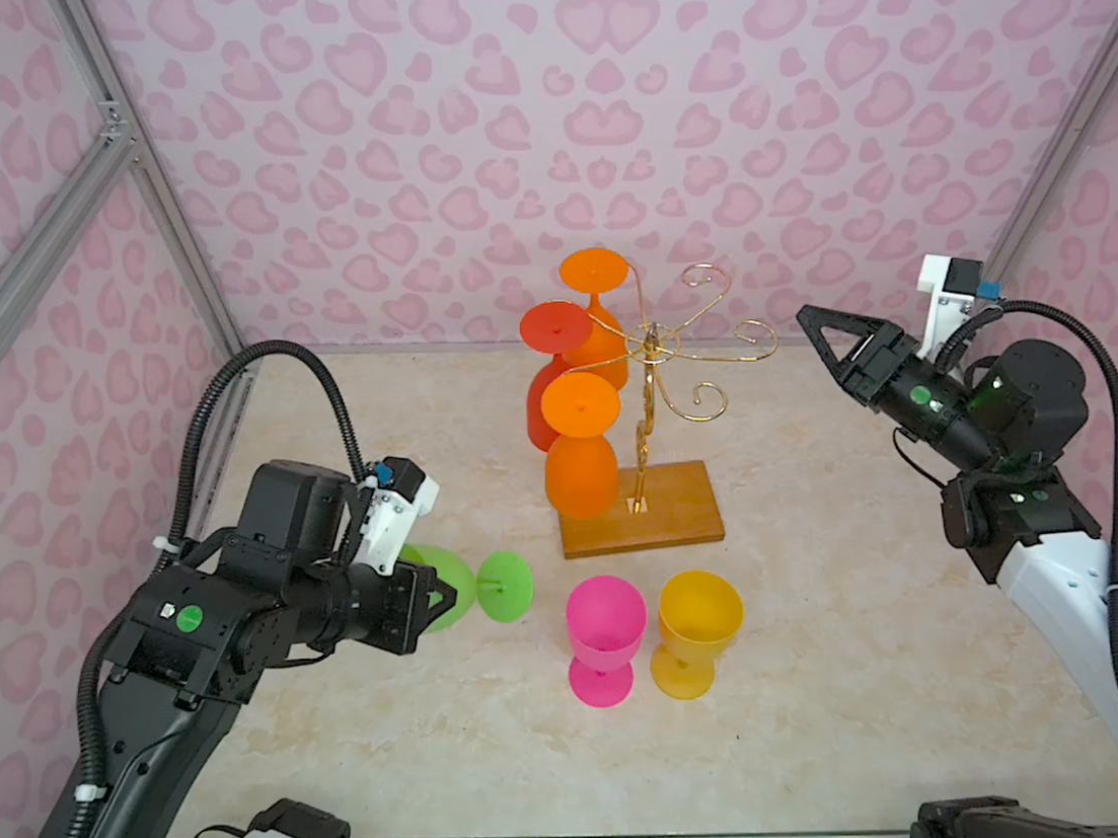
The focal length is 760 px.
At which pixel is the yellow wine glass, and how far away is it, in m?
(701, 612), 0.804 m
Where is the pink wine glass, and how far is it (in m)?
(605, 614), 0.820 m
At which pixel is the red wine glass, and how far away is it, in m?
(559, 329), 0.778 m
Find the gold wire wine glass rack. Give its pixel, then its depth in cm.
(654, 348), 78.8 cm
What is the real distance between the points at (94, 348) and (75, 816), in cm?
67.5
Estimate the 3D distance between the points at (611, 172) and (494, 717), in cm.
71.0
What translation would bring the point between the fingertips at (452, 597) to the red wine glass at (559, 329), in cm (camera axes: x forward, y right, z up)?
10.0, 9.5, 25.0
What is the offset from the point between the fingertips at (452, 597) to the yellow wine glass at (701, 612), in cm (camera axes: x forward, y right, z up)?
12.6, 24.7, -4.7
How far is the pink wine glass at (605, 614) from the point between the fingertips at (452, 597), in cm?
21.0
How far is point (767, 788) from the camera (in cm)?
81.2
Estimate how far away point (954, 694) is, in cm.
87.5
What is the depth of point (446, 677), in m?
0.89
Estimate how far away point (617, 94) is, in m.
0.95
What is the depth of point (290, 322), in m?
1.23
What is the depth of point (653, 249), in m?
1.13
